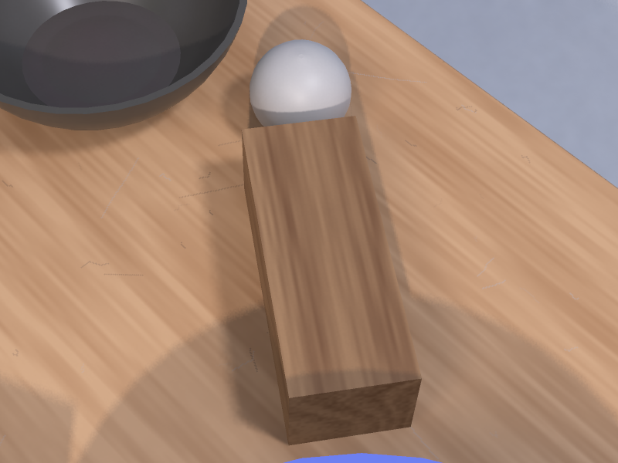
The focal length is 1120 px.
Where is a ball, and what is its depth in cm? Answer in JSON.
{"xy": [299, 84], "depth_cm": 41.9}
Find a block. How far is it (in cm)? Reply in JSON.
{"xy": [327, 282], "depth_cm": 37.1}
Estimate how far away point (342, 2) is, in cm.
49.4
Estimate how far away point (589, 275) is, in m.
0.418
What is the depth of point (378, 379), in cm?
35.1
